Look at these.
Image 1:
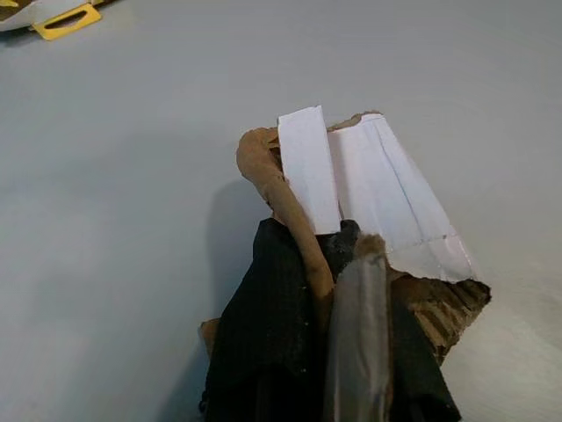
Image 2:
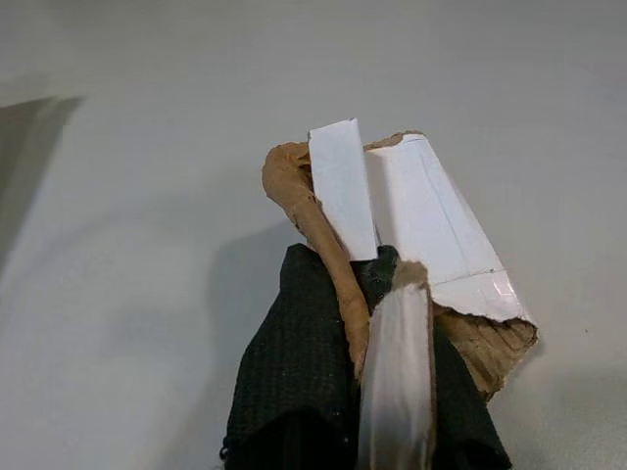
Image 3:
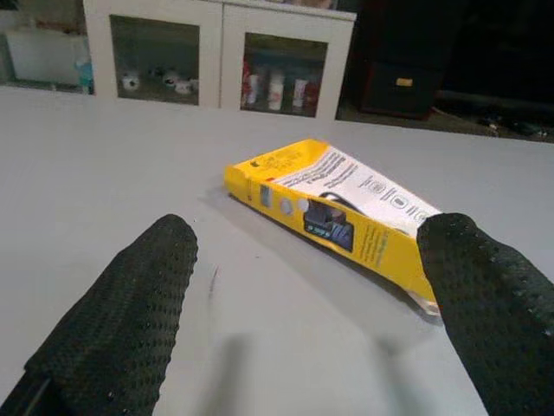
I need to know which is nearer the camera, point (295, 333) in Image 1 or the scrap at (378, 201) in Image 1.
point (295, 333) in Image 1
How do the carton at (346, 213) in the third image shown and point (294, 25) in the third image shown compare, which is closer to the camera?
the carton at (346, 213) in the third image shown
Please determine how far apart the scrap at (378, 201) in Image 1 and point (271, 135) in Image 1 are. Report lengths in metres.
roughly 0.043 metres
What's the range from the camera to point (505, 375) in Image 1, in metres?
roughly 0.095 metres
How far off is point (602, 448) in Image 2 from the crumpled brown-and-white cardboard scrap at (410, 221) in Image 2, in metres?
roughly 0.073 metres
